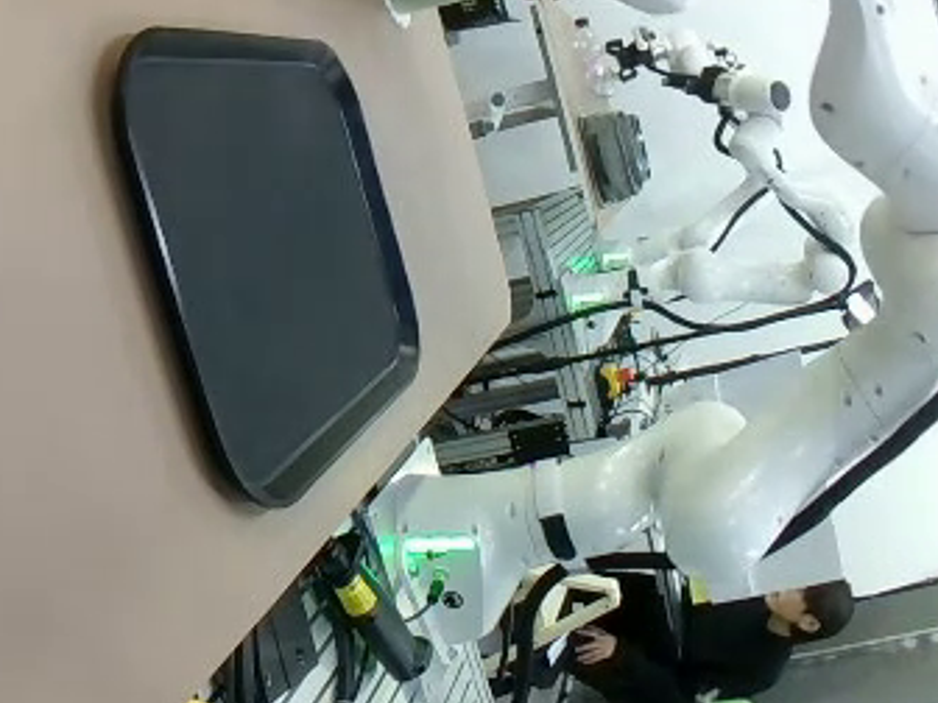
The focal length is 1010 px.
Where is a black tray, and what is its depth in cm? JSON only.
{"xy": [241, 138], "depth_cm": 59.6}
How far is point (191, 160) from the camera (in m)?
0.521
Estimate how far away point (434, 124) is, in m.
1.077
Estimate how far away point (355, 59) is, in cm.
86.2
